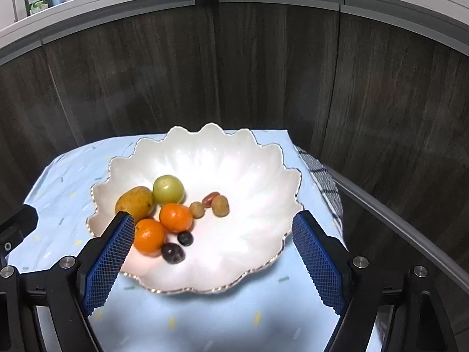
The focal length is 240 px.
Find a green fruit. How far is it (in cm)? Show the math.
Position in the image: (168, 188)
Edge pixels: (152, 191), (183, 187)
Size in the image = √((183 − 152)² + (191 − 187)²) = 31 px
Real size ≈ 4.5 cm
Depth = focal length × real size ÷ size in the image = 240 × 4.5 ÷ 31 = 34.8 cm
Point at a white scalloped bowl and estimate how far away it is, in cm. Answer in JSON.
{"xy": [231, 247], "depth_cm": 28.4}
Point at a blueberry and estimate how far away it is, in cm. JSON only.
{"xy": [172, 252], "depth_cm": 26.0}
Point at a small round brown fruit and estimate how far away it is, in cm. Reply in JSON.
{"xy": [221, 209], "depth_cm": 31.6}
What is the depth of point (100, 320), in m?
0.207
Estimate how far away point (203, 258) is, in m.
0.274
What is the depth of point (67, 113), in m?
0.494
